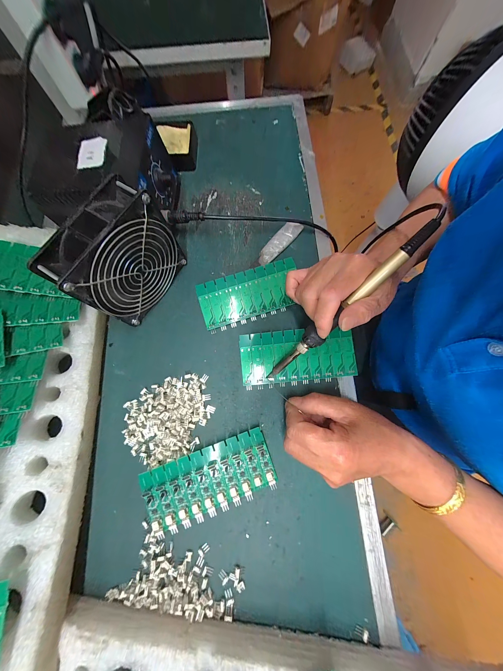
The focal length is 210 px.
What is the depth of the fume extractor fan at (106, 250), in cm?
24.7
